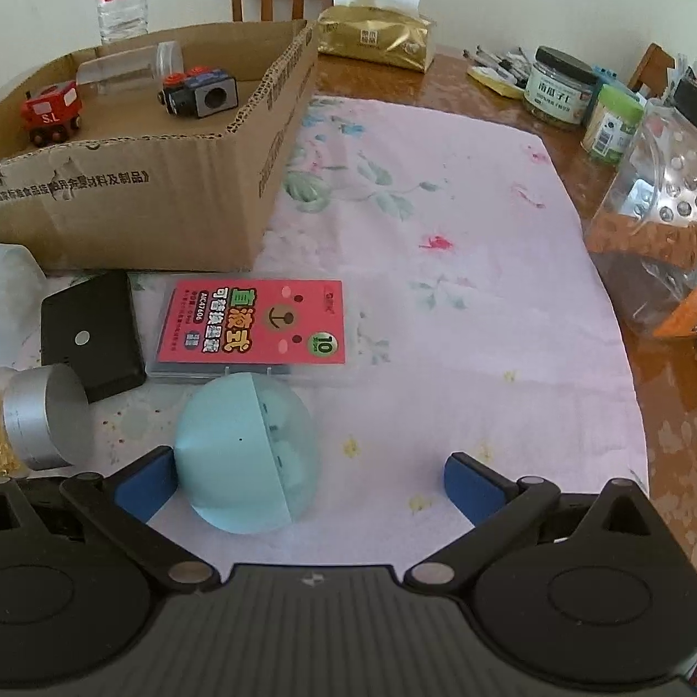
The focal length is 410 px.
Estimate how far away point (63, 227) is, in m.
0.163
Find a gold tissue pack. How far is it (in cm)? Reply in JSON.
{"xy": [375, 38], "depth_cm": 34.8}
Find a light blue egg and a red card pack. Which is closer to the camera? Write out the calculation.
Light blue egg: pixel (247, 452), depth ≈ 11.7 cm
Red card pack: pixel (258, 328), depth ≈ 16.8 cm
Depths: 11.7 < 16.8
Answer: light blue egg
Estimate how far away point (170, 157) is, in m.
0.131
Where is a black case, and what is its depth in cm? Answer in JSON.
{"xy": [90, 333], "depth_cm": 16.8}
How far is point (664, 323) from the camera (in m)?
0.168
